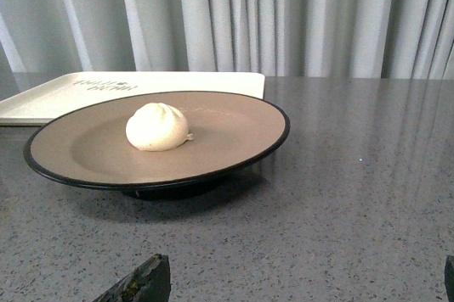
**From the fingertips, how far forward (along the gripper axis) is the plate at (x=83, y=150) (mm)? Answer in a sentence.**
The axial distance from the jaws to the plate at (x=83, y=150) is 204 millimeters.

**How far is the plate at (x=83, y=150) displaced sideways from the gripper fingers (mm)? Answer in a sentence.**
Compared with the fingertips, the plate at (x=83, y=150) sits off to the side by 179 millimeters left.

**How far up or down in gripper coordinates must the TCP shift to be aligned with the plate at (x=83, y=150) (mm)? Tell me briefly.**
Shift 52 millimeters down.

